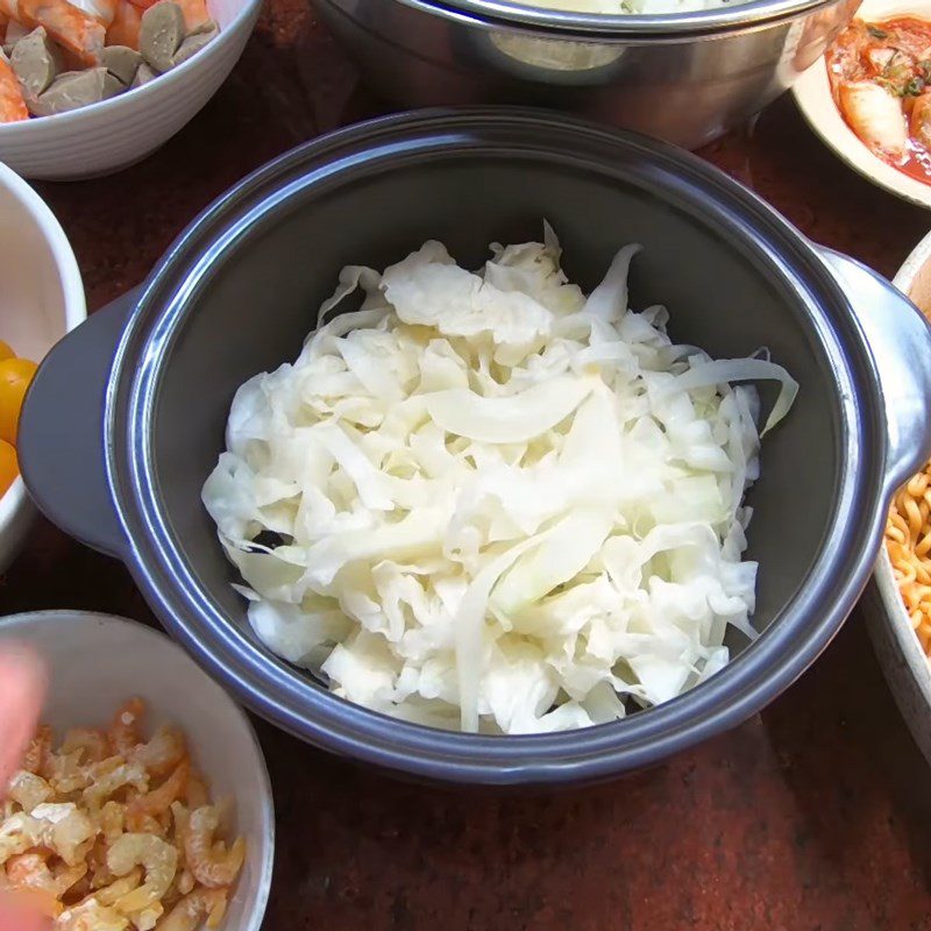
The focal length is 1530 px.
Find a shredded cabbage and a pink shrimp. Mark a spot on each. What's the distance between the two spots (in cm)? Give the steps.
Shredded cabbage: at (496, 496), depth ≈ 41.8 cm
Pink shrimp: at (208, 852), depth ≈ 41.6 cm
Difference across the image ≈ 12.5 cm
Depth difference = 41.8 − 41.6 = 0.2 cm
Distance = √(difference across the image² + depth difference²) = √(12.5² + 0.2²) = 12.5 cm
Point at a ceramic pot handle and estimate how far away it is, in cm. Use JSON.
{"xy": [75, 430], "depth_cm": 39.0}
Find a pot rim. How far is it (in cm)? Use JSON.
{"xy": [460, 747], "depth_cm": 35.6}
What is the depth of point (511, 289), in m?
0.465
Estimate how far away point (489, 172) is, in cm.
44.9
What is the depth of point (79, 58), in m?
0.509
